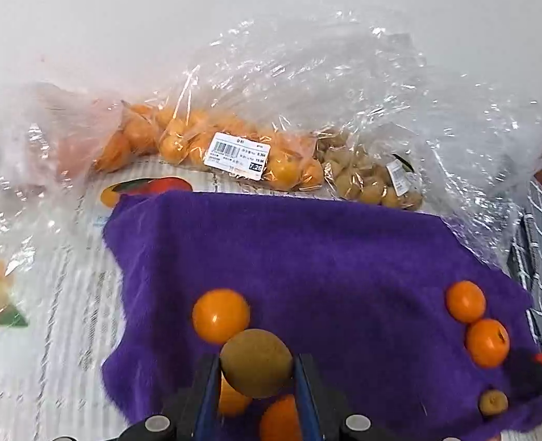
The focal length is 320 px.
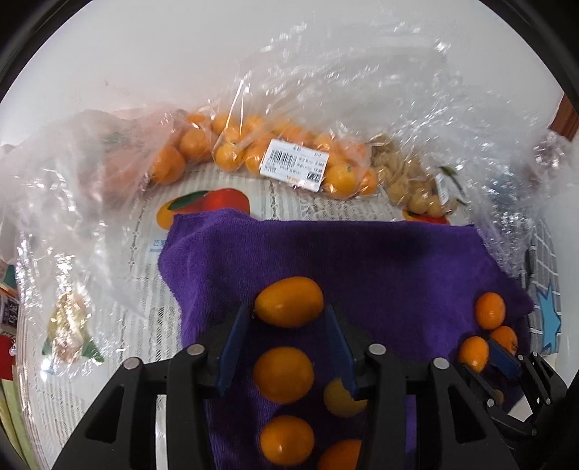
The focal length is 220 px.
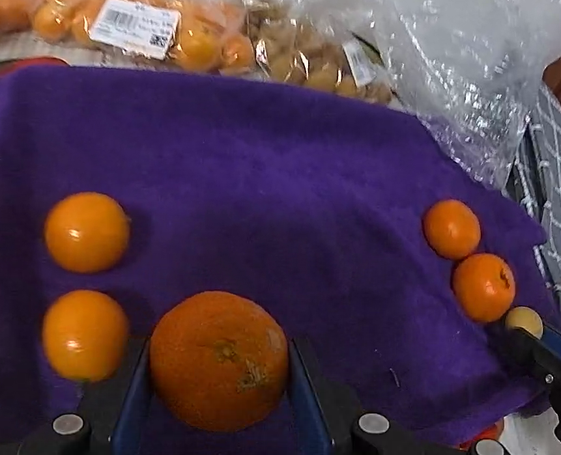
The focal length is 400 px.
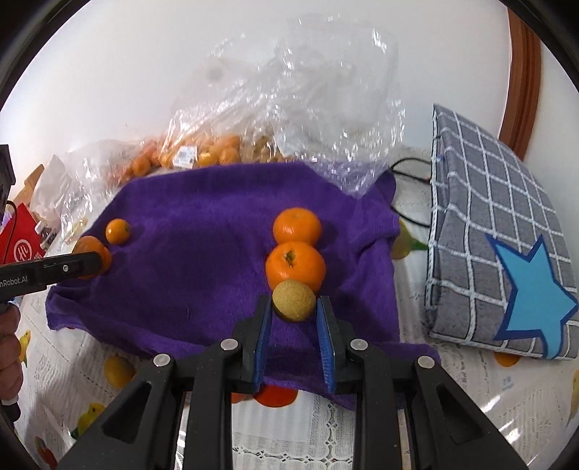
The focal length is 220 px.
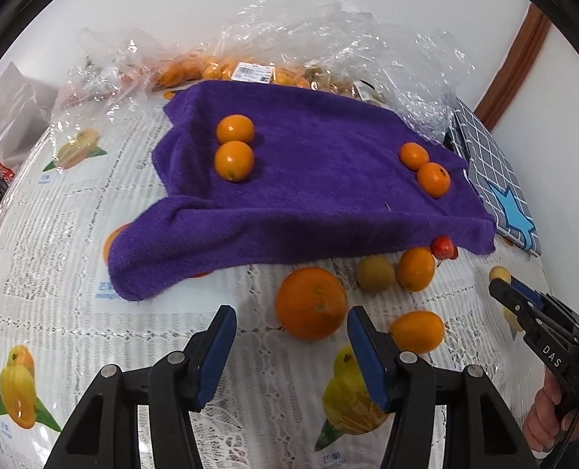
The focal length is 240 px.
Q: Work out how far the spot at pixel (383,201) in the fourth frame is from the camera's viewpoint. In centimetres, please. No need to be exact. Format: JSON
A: {"estimate_cm": 18}
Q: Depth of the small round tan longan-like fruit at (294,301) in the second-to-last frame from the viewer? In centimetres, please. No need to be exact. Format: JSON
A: {"estimate_cm": 11}
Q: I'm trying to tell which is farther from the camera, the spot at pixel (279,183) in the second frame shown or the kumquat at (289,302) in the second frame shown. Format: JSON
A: {"estimate": "spot at pixel (279,183) in the second frame shown"}
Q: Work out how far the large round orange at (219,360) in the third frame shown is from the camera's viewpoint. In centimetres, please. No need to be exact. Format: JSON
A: {"estimate_cm": 10}
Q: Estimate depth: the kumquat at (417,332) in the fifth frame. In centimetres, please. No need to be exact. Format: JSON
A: {"estimate_cm": 13}
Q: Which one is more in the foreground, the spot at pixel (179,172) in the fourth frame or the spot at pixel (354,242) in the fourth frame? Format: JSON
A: {"estimate": "spot at pixel (354,242) in the fourth frame"}
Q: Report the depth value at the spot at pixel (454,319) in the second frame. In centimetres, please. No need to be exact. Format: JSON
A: {"estimate_cm": 16}
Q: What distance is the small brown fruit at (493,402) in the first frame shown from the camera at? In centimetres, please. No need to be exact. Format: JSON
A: {"estimate_cm": 17}
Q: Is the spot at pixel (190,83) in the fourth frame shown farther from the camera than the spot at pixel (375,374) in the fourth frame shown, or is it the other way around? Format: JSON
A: {"estimate": "spot at pixel (190,83) in the fourth frame shown"}
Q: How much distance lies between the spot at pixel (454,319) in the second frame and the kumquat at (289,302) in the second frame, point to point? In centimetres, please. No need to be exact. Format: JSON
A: {"estimate_cm": 17}
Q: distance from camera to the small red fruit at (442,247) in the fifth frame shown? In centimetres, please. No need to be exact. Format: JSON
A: {"estimate_cm": 20}
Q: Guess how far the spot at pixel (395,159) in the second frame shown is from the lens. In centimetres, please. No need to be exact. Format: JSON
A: {"estimate_cm": 21}
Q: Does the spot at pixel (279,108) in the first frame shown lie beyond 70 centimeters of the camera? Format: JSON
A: {"estimate": false}
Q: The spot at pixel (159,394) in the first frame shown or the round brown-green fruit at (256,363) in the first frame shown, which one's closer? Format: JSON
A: {"estimate": "round brown-green fruit at (256,363) in the first frame shown"}
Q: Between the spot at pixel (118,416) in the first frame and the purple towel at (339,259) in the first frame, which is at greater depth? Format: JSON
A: {"estimate": "purple towel at (339,259) in the first frame"}
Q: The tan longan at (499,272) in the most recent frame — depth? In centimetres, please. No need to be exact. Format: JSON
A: {"estimate_cm": 16}
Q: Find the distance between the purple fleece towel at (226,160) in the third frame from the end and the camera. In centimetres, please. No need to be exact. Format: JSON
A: {"estimate_cm": 22}
